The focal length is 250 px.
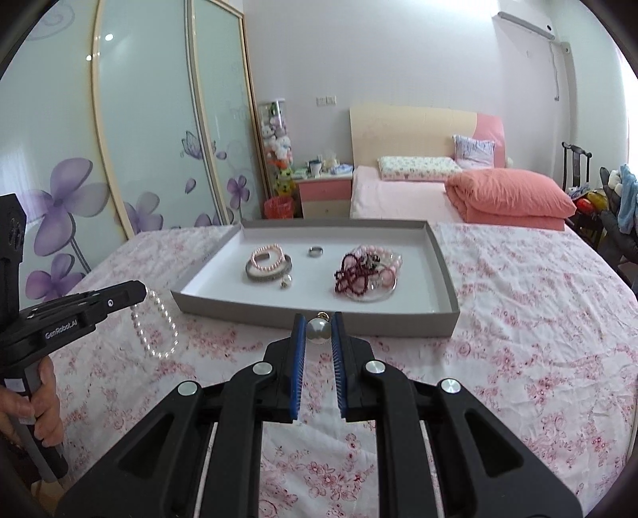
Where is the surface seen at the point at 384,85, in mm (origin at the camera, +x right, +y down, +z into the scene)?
(581, -1529, 1713)

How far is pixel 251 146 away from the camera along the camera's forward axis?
2022mm

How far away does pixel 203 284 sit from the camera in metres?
0.33

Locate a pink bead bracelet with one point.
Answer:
(268, 258)

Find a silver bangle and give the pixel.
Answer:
(255, 275)

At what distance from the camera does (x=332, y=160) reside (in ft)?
6.75

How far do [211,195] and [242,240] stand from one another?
1.33m

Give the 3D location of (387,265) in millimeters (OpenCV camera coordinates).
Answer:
(90, 8, 313)

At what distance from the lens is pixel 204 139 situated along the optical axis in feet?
4.49

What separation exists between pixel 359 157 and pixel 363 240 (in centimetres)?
188.6

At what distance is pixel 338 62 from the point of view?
1662mm

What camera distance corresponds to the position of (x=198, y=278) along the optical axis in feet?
1.07

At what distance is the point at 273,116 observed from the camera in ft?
6.07

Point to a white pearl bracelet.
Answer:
(156,324)

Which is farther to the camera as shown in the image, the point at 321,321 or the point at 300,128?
the point at 300,128

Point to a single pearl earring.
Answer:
(318, 329)

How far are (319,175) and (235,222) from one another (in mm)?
779

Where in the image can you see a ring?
(314,250)

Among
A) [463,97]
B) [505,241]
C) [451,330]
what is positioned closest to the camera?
[451,330]

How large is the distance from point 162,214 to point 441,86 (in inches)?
93.93

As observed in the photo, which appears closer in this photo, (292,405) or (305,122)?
(292,405)

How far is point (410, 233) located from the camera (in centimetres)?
37.1

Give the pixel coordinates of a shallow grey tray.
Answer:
(445,262)
